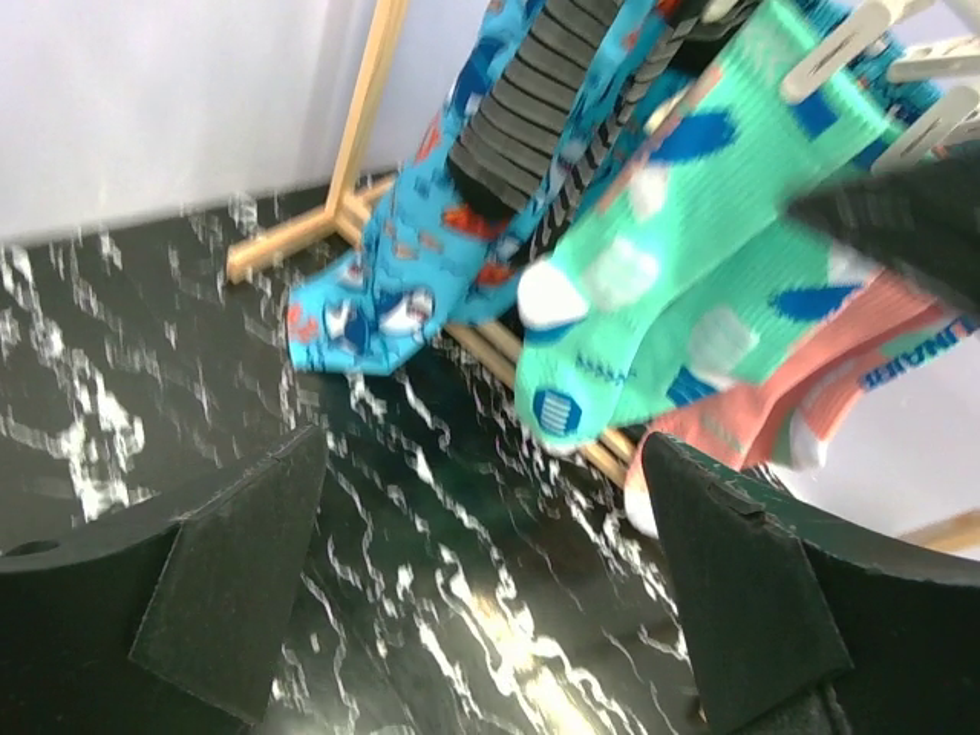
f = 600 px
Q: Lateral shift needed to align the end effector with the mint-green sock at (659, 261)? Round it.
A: right: 11cm
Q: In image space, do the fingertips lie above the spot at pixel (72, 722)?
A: yes
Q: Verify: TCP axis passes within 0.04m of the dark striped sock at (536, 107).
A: yes
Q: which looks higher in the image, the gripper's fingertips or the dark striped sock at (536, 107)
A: the dark striped sock at (536, 107)
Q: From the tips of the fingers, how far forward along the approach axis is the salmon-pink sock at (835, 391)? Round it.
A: 20cm
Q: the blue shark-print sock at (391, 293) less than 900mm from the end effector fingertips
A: yes
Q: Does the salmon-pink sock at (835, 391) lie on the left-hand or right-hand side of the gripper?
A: right
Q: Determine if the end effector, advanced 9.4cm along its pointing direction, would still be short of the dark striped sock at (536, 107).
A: yes
